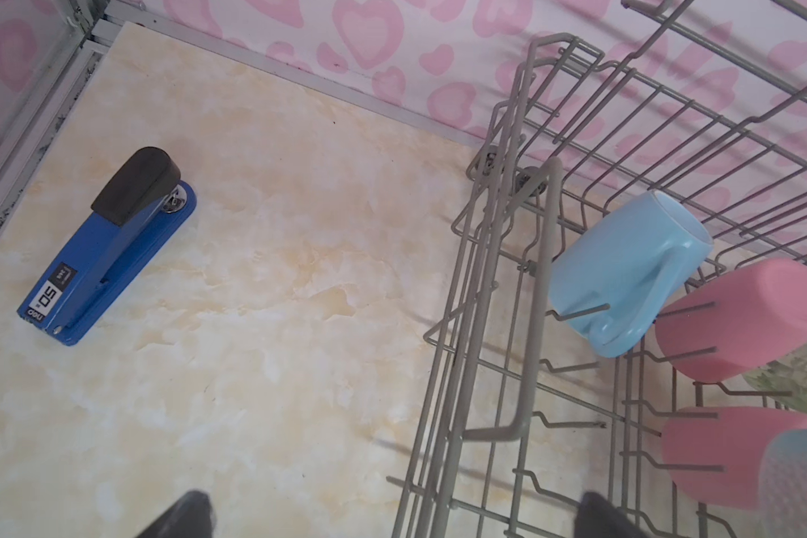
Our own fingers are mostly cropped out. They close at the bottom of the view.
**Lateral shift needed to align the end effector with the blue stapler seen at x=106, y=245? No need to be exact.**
Just about 20 cm to the left.

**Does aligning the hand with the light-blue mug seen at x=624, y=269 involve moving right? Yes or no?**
yes

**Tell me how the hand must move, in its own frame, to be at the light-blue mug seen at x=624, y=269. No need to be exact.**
It's 18 cm to the right, 2 cm down and 20 cm forward.

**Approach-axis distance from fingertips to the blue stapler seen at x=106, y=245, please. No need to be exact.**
That'd be 20 cm.

